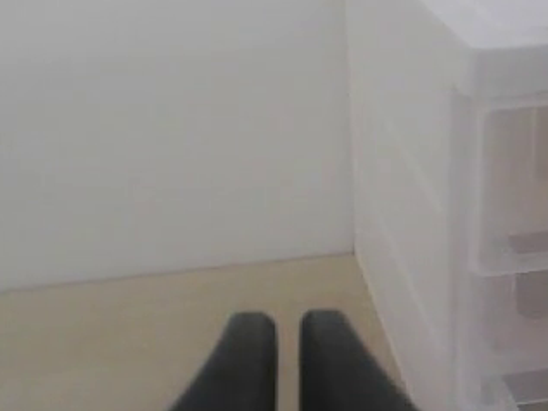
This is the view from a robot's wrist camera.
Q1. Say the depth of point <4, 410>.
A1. 0.519 m

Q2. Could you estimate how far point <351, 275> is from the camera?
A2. 0.616 m

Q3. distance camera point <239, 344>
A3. 0.105 m

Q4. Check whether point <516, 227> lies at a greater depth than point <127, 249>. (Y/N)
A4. N

